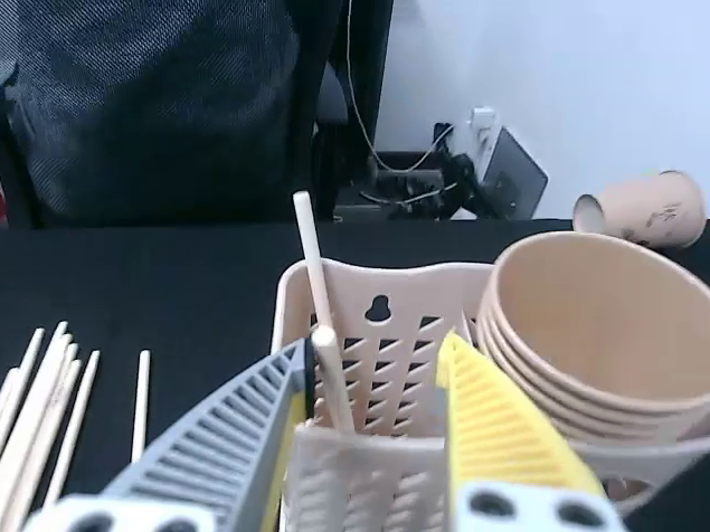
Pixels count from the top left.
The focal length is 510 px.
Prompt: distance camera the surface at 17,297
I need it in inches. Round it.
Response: 15 inches

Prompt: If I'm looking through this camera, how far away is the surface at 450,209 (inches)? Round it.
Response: 66 inches

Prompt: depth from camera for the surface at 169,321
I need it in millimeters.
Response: 367 millimeters

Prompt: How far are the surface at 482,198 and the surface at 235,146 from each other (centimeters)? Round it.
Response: 115 centimeters

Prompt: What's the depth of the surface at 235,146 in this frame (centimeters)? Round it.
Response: 62 centimeters

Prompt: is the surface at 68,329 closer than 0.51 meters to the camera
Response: yep

